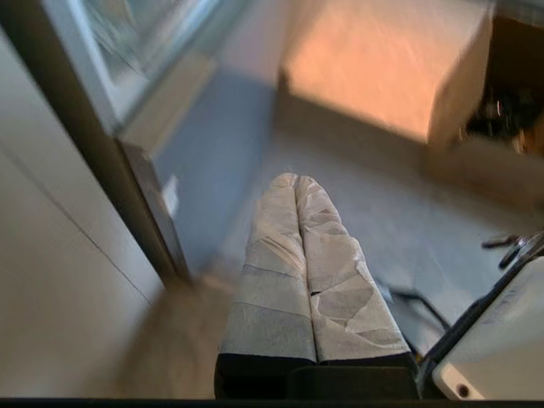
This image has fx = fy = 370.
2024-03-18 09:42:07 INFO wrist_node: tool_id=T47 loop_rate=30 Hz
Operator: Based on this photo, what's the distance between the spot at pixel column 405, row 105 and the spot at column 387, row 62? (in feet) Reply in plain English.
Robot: Straight-line distance, the spot at pixel column 405, row 105 to the spot at column 387, row 62: 0.8 ft.
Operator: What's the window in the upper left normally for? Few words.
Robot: letting in light and air
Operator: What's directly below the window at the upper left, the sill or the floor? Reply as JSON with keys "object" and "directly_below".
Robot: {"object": "window", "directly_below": "sill"}
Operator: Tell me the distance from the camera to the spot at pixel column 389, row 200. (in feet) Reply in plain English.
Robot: The spot at pixel column 389, row 200 lies at roughly 4.6 ft from the camera.
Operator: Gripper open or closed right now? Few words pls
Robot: closed, fingers touching
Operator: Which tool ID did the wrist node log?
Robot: The logged tool ID is T47.
